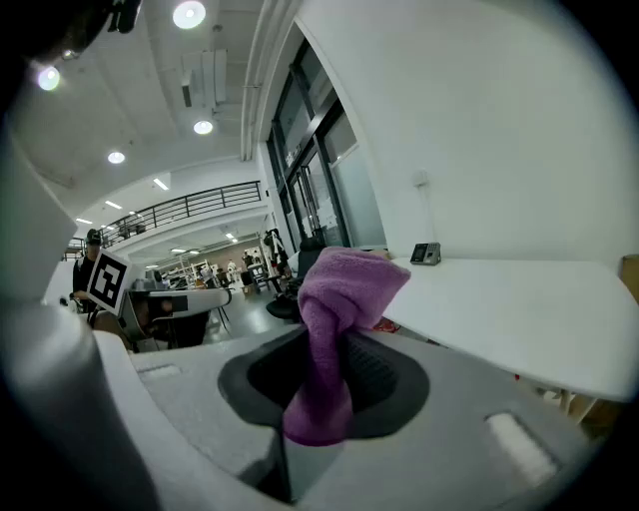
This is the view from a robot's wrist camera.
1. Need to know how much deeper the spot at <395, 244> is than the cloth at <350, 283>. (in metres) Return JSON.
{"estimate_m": 0.98}
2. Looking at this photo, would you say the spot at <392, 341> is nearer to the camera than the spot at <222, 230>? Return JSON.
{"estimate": true}
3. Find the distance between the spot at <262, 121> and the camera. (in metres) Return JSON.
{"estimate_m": 3.27}
